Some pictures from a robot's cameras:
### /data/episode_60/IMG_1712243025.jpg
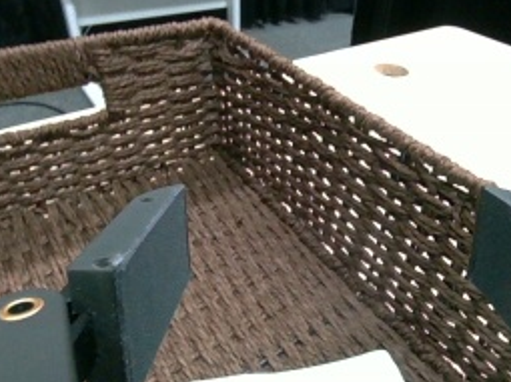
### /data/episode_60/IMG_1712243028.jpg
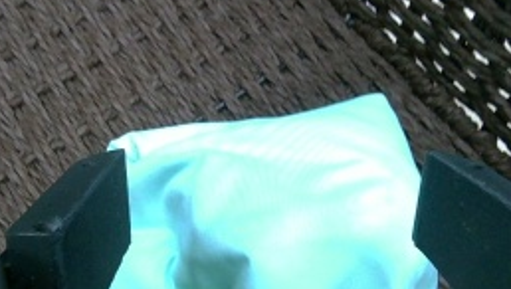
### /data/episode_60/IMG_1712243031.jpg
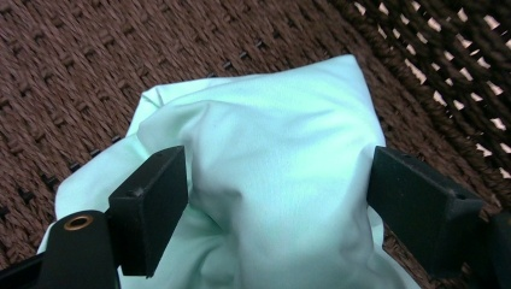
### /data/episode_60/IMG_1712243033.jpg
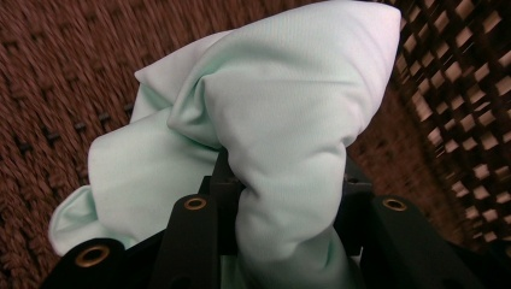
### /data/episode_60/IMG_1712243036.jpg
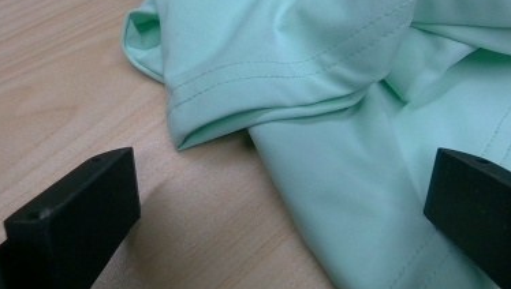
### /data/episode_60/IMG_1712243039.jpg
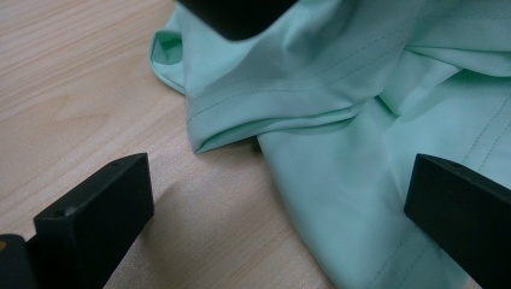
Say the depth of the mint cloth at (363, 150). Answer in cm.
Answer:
Looks like 10.1 cm.
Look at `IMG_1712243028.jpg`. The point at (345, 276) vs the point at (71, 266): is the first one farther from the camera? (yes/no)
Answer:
Yes.
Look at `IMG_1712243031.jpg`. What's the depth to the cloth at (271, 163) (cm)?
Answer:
8.4 cm.
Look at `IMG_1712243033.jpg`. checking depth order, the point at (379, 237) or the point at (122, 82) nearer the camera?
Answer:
It looks like the point at (379, 237) is nearer.
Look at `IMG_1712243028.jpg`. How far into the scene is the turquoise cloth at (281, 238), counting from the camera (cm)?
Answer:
The depth is 12.8 cm.
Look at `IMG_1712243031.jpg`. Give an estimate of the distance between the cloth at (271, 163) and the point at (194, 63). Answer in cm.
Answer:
8.9 cm or so.
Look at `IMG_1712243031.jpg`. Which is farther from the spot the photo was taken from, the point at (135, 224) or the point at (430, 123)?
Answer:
The point at (430, 123) is the farther one.
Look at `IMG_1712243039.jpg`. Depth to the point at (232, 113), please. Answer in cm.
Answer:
It's 10.0 cm away.
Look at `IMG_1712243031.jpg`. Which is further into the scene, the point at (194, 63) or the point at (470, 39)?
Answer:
The farther one is the point at (194, 63).
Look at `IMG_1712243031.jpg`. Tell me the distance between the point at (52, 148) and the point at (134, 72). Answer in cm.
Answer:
Somewhere around 5.7 cm.
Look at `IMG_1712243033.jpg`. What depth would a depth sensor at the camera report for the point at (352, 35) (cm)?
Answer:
7.9 cm, roughly.
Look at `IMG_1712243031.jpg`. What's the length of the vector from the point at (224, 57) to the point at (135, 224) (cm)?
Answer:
Somewhere around 10.9 cm.
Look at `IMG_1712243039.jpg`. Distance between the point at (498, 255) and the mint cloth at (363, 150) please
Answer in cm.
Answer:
It comes to 4.9 cm.
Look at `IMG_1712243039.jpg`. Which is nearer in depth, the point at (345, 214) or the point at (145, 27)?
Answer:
The point at (345, 214) is closer.
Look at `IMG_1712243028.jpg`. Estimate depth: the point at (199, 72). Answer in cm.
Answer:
Estimated at 19.0 cm.
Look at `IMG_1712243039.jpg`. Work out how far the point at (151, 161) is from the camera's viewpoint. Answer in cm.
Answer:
About 10.6 cm from the camera.
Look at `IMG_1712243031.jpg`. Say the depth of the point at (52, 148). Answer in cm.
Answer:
Looks like 13.4 cm.
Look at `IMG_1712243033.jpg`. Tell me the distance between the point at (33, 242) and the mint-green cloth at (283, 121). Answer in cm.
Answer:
About 13.3 cm.
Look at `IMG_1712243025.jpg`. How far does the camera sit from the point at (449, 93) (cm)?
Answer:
51.5 cm.
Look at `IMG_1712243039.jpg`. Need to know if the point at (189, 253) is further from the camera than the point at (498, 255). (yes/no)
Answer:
Yes.
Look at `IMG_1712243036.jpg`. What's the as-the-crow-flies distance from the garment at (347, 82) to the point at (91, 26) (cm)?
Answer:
roughly 11.7 cm
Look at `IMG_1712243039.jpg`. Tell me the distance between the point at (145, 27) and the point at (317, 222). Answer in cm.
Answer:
About 13.3 cm.
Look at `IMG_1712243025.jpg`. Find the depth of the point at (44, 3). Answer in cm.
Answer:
Close to 203.8 cm.
